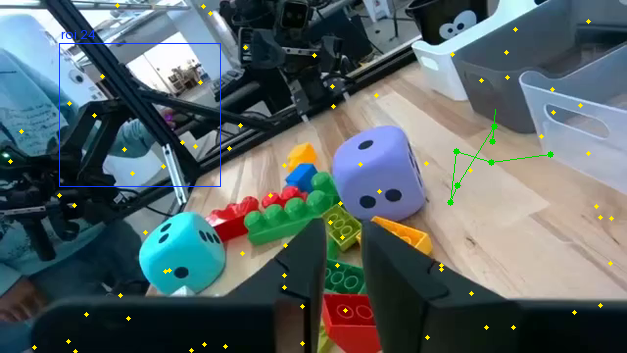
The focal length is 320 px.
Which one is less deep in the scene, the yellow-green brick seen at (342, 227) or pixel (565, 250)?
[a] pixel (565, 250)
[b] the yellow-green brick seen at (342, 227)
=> [a]
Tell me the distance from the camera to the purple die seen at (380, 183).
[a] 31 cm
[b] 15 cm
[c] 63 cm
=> [a]
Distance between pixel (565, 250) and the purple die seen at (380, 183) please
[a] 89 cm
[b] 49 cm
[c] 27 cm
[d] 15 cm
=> [d]
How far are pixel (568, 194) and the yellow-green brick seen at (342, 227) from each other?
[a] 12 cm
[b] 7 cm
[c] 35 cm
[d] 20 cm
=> [d]
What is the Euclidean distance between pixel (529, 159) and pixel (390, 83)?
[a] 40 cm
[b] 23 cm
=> [a]
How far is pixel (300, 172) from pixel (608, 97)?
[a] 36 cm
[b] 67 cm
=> [a]
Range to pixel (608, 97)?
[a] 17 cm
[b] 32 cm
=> [b]
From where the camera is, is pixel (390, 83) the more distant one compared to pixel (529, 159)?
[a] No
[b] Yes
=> [b]
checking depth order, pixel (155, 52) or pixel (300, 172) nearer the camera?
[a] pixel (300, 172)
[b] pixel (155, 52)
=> [a]
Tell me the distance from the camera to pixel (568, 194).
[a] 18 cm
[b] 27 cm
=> [b]
